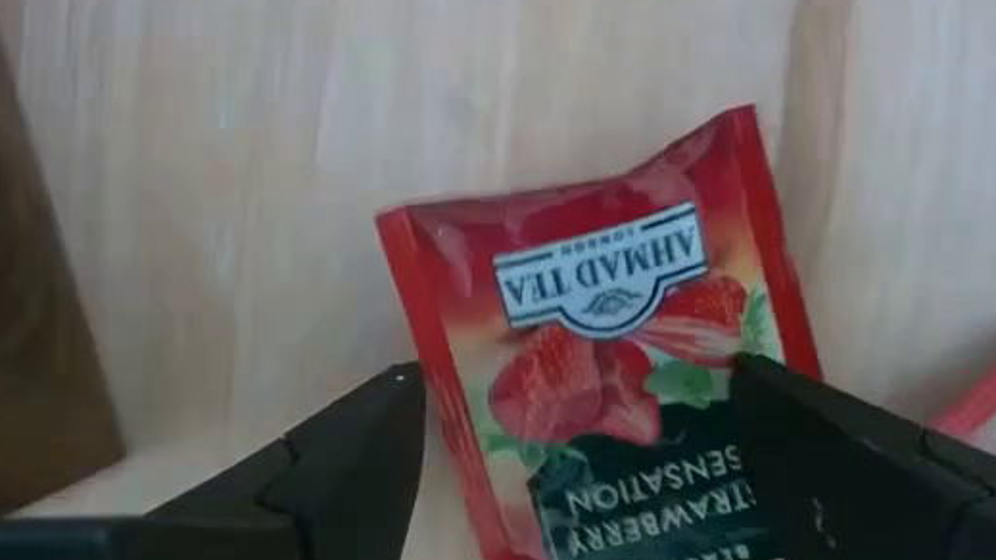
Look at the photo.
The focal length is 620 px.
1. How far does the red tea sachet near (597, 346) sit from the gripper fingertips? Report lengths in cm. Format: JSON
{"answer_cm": 1.5}
